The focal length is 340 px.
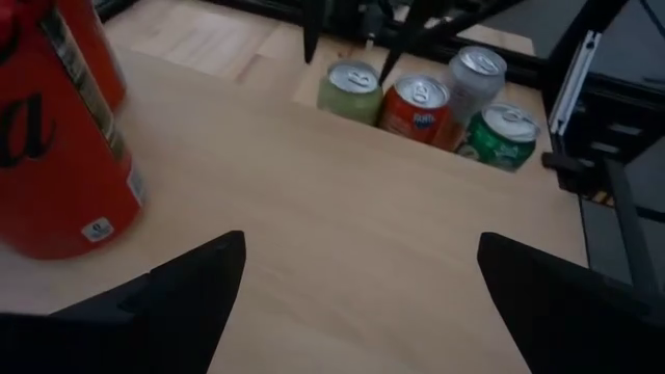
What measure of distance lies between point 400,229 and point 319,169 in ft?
0.20

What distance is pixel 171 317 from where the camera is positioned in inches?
2.63

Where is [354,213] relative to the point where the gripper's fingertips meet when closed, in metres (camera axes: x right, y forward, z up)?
(0.002, 0.087, 0.005)

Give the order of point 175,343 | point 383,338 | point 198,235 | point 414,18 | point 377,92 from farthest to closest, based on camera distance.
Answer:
point 377,92 > point 414,18 > point 198,235 > point 383,338 > point 175,343

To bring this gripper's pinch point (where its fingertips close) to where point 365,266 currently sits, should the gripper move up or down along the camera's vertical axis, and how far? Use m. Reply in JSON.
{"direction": "down", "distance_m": 0.021}

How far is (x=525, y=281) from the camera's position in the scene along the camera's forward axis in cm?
8.5

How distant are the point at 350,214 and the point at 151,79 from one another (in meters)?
0.18

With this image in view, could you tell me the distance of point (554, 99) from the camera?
529 mm

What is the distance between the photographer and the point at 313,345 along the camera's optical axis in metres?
0.15

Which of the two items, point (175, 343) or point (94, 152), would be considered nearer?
point (175, 343)

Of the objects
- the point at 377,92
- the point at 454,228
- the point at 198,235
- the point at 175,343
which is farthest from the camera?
the point at 377,92

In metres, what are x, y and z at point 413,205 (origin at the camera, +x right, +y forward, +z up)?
(0.048, 0.206, -0.009)

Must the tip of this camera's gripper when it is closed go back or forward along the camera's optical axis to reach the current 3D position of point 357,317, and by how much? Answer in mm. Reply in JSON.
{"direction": "forward", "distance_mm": 50}

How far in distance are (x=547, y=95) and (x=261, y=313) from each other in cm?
59.1

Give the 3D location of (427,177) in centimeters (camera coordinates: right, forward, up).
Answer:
(6.1, 22.2, 0.8)

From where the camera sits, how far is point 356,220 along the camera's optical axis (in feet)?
0.64

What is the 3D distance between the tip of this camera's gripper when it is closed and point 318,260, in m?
0.07

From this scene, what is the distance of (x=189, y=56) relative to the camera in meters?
0.50

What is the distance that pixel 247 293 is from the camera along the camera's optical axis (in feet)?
0.52

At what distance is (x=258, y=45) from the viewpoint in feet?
1.78

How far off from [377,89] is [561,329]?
0.909ft

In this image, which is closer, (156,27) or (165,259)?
(165,259)

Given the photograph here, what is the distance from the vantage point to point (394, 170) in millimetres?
221

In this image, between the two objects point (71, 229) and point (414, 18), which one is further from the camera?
point (414, 18)

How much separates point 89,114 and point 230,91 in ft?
0.43

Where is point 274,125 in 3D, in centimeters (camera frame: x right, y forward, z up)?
(-4.2, 23.4, 4.5)

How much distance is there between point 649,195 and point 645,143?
4.790 ft
